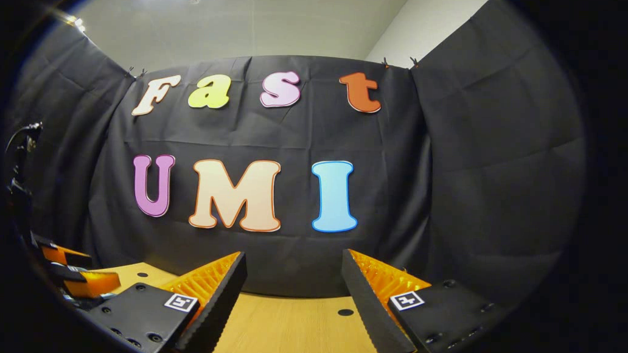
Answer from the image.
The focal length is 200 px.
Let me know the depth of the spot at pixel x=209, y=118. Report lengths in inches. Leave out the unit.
30.1
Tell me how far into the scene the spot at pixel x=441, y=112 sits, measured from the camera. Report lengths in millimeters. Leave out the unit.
775
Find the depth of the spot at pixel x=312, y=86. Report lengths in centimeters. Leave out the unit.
88.3
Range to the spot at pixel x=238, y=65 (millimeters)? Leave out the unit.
878
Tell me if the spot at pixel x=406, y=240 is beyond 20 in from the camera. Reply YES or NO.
YES
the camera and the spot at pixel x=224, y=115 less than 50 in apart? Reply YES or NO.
YES
